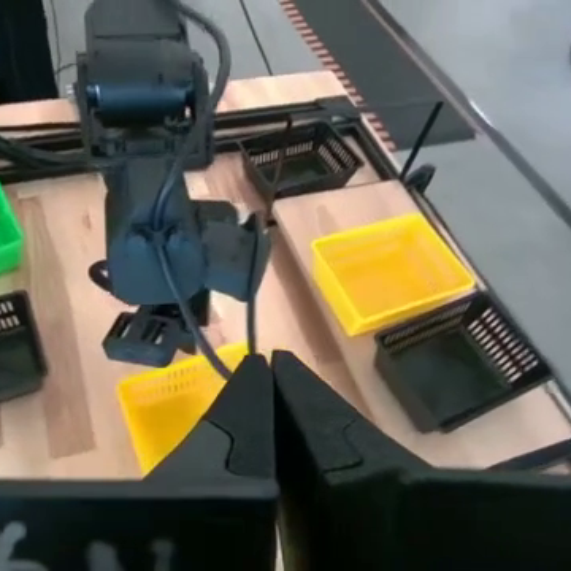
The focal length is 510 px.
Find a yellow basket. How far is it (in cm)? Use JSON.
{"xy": [389, 272], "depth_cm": 63.2}
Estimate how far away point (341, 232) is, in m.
0.610
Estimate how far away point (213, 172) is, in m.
0.778
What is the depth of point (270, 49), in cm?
259.0
